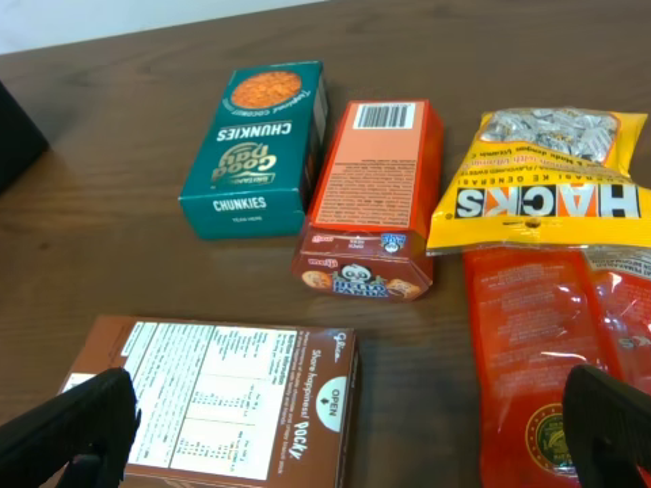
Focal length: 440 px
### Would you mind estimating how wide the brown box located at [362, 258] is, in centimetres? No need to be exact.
roughly 7 centimetres

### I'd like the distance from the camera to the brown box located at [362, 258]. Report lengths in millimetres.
roughly 232 millimetres

